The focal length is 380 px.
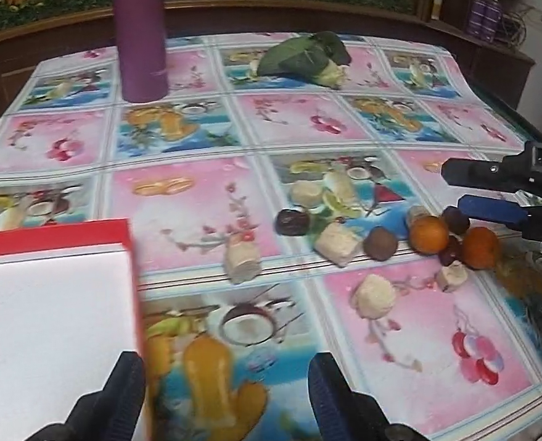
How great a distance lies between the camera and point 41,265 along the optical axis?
0.229 m

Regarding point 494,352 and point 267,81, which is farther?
point 267,81

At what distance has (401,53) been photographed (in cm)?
62.9

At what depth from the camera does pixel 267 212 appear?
0.996ft

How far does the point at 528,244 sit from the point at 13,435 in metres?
0.435

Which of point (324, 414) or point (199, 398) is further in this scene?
point (199, 398)

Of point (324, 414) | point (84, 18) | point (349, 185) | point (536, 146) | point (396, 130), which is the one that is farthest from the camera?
point (84, 18)

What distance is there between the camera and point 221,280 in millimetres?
247

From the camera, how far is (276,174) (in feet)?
1.125

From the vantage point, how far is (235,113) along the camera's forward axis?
0.432m

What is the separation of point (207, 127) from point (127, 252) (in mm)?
205

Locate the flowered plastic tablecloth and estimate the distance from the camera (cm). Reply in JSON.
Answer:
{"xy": [169, 208], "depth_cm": 29.7}

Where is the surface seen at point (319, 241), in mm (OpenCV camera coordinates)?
(34, 14, 264)

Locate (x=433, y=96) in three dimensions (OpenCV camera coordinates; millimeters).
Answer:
(271, -209, 571)

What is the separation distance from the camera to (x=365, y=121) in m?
0.450

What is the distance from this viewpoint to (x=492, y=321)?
0.793ft

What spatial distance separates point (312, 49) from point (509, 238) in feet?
1.167

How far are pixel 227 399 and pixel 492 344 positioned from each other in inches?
7.31
